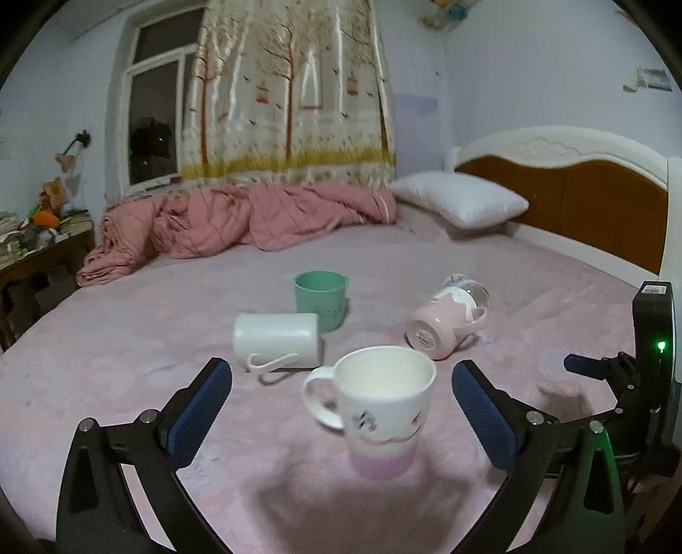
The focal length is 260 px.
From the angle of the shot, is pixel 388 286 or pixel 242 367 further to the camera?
pixel 388 286

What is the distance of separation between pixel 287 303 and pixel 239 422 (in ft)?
1.092

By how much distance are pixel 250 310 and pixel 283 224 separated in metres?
0.645

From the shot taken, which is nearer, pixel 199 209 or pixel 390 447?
pixel 390 447

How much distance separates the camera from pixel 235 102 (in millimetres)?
1048

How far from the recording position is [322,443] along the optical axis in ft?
0.745

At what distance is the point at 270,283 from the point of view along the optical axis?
671mm

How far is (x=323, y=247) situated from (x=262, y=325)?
65.2 cm

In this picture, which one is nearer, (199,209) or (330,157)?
(199,209)

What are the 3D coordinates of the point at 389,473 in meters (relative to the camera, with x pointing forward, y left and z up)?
(0.181, -0.043, -0.163)

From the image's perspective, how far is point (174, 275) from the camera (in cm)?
76.9

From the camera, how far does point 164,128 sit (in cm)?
117.3

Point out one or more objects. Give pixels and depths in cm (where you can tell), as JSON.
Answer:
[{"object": "green cup", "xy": [322, 298], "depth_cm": 42.3}, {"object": "plain white mug", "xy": [277, 341], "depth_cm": 32.1}, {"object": "cluttered side table", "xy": [38, 238]}, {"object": "wooden headboard", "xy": [597, 196]}, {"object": "clear glass jar", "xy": [473, 290]}, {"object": "crumpled pink quilt", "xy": [239, 225], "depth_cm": 103.8}]

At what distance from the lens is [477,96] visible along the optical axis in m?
1.078

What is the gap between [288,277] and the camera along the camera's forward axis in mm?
703

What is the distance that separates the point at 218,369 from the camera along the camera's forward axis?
9.3 cm

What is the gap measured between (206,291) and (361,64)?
1387 mm

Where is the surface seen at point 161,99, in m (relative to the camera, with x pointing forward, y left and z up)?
(1.078, 1.168, 1.215)
